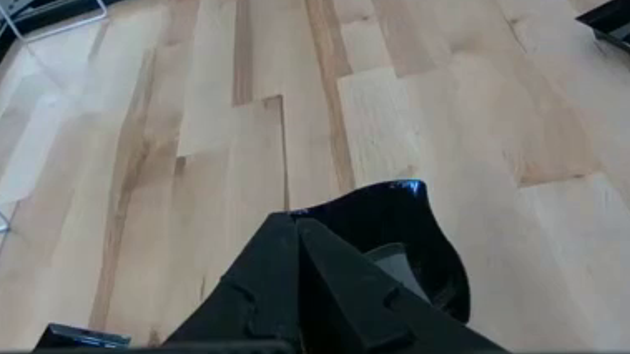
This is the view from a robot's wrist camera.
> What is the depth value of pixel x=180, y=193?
around 383mm
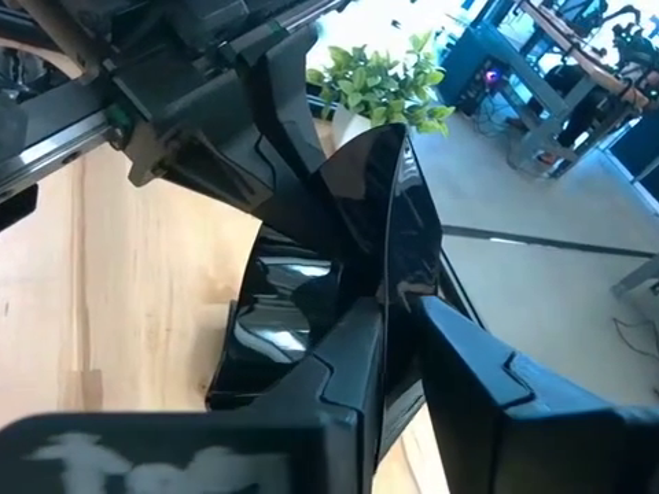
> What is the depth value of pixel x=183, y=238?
around 388mm
